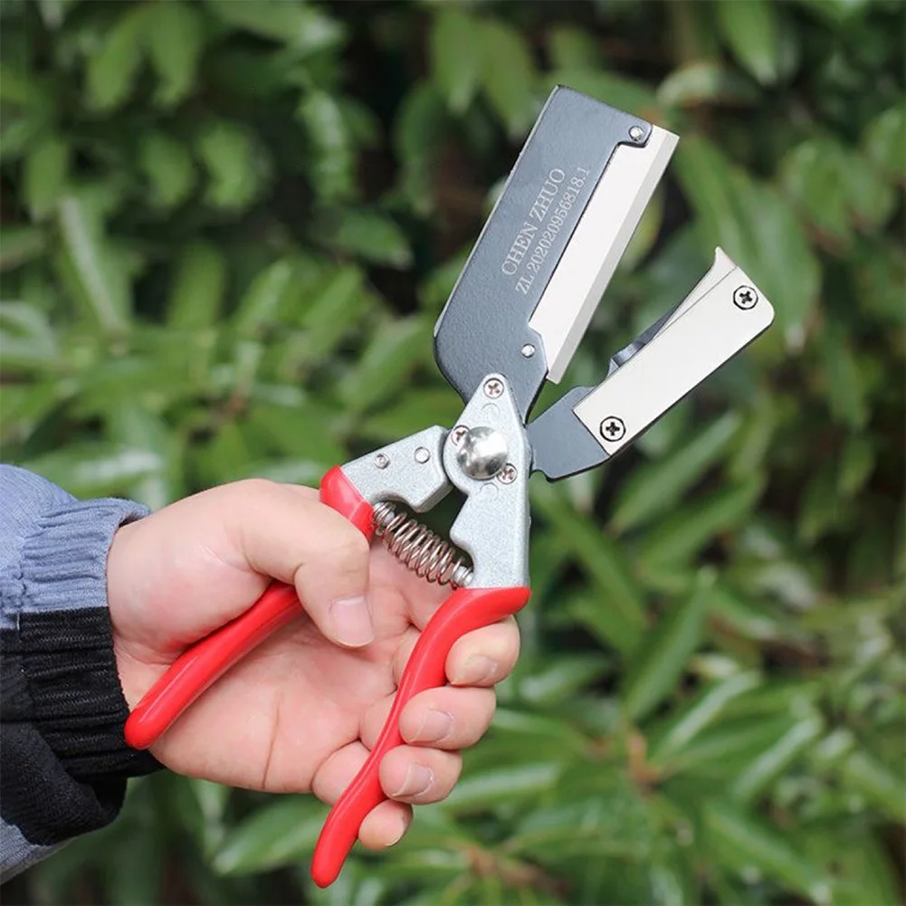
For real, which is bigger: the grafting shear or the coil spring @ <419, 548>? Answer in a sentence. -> Physically, out of the coil spring @ <419, 548> and the grafting shear, the larger is the grafting shear.
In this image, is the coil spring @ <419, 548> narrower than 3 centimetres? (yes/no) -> Yes.
